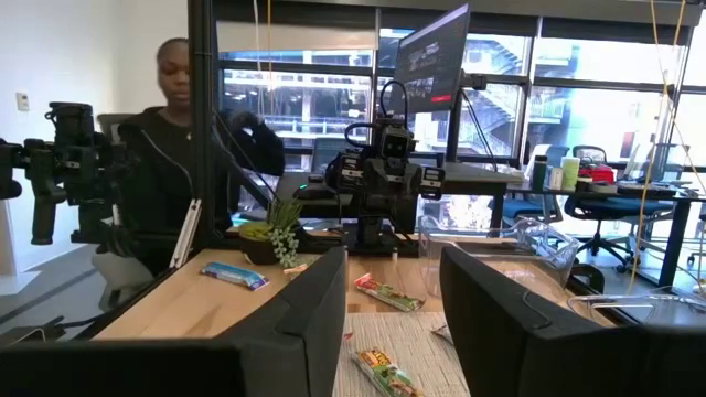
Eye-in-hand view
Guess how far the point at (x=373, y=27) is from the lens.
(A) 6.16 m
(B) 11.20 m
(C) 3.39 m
(C)
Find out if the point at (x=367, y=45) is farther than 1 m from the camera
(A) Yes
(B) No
(A)
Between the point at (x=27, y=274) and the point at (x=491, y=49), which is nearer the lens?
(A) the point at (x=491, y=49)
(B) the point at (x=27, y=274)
(B)
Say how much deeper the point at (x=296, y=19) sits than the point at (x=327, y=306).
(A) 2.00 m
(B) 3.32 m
(B)
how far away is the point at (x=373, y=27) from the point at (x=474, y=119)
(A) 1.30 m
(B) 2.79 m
(A)
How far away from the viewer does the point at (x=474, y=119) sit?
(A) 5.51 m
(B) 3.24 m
(B)
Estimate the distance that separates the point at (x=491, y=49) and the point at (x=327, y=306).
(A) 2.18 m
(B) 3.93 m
(B)
